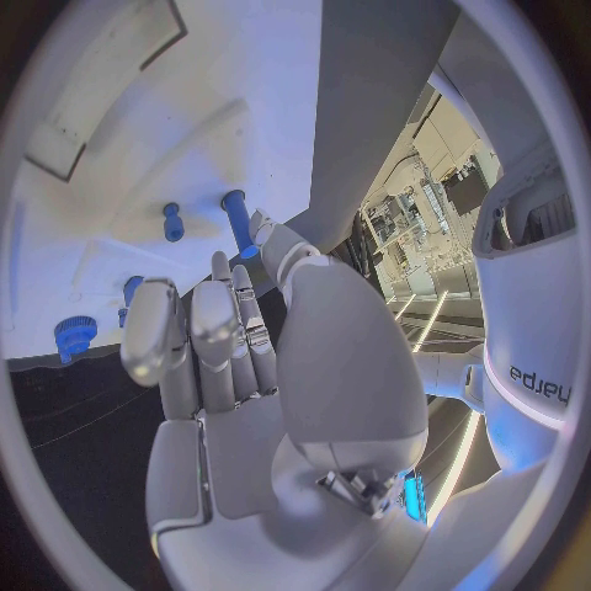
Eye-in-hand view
whats closer to the camera the blue peg at 234,218 or the spot at pixel 408,229 -> the blue peg at 234,218
whats closer to the camera the spot at pixel 403,255 or the spot at pixel 298,190 -> the spot at pixel 298,190
whats closer to the camera the spot at pixel 208,154 or the spot at pixel 299,169 -> the spot at pixel 208,154
whats closer to the camera the spot at pixel 349,134 or the spot at pixel 374,143 -> the spot at pixel 349,134
How far do you reckon the spot at pixel 299,169 is from the spot at pixel 408,229? -> approximately 3.558 m
How much distance lies between the blue peg at 234,218 and the spot at pixel 208,154, point to point? -> approximately 0.043 m
